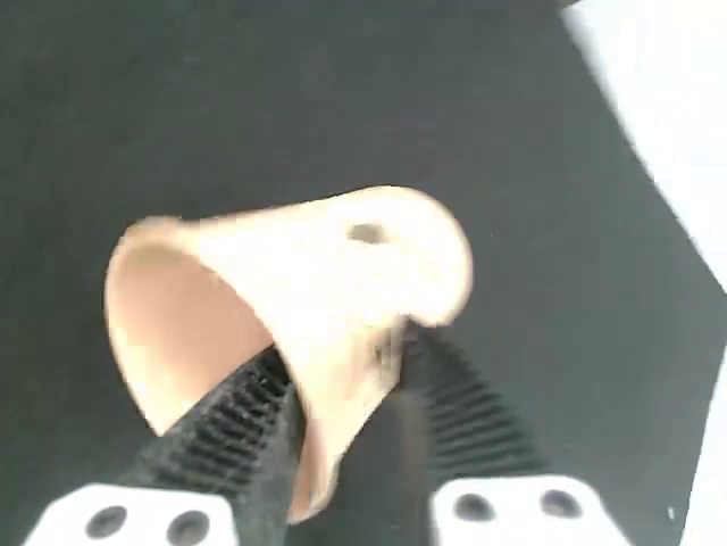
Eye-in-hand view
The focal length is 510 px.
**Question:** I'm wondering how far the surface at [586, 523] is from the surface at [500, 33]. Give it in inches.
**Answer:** approx 9.0 inches

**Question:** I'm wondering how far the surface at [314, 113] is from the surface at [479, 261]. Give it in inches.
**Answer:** approx 4.1 inches

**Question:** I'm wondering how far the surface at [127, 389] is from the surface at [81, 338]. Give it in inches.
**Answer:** approx 0.8 inches

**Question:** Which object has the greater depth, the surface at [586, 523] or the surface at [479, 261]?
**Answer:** The surface at [479, 261] lies farther out.

